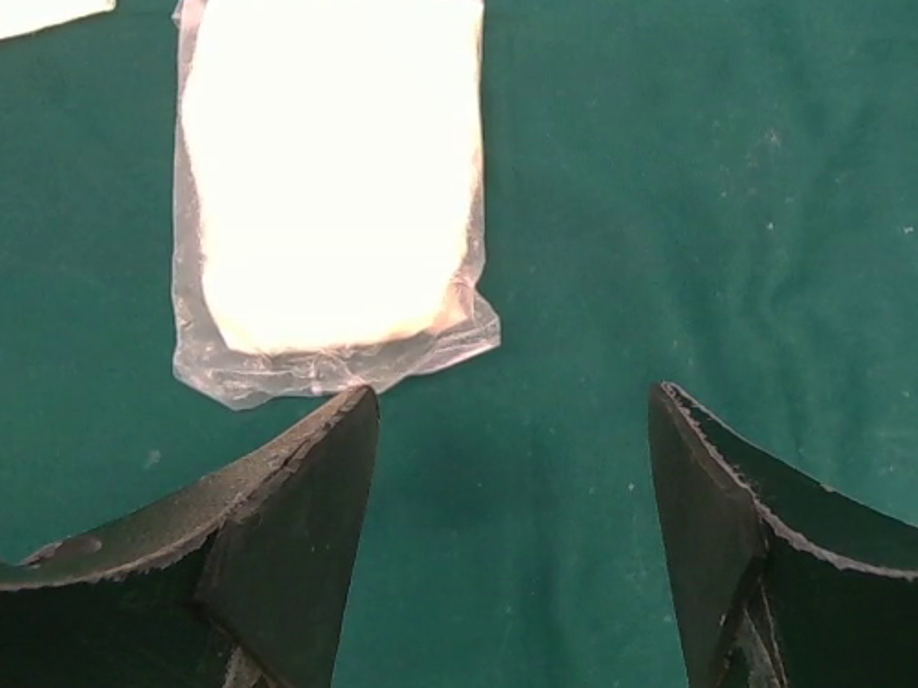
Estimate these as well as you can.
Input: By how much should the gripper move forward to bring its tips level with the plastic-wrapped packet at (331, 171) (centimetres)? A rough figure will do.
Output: 8 centimetres.
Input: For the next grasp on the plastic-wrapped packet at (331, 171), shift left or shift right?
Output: Left.
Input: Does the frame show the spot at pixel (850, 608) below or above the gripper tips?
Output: Below.
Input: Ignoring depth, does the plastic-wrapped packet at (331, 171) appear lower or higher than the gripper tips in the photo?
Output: Higher.
